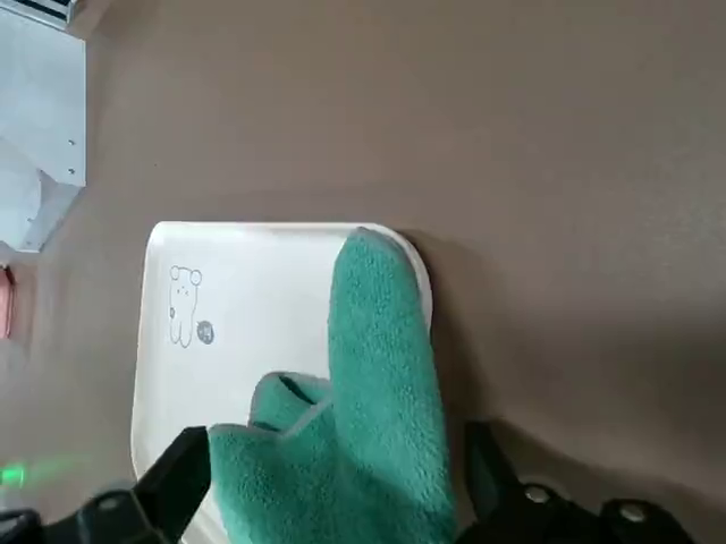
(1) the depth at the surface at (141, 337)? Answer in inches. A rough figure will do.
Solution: 15 inches
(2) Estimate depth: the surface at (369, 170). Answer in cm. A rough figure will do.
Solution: 21 centimeters
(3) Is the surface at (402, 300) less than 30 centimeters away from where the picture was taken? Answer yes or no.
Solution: Yes
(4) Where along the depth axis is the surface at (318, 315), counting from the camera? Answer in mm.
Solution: 225 millimeters
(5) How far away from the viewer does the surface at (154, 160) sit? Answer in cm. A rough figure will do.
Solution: 42 centimeters
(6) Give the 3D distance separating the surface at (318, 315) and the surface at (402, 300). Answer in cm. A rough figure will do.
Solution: 8 centimeters
